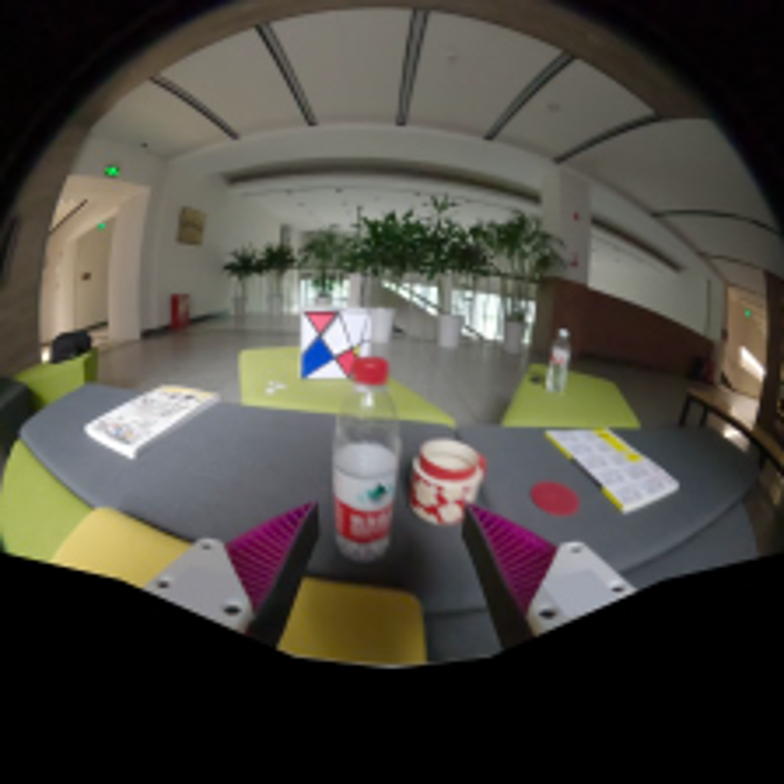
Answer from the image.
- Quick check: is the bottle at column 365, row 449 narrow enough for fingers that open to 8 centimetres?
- yes
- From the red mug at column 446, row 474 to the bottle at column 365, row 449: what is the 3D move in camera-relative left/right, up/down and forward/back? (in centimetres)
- left by 8.8 centimetres / up by 4.8 centimetres / back by 8.9 centimetres
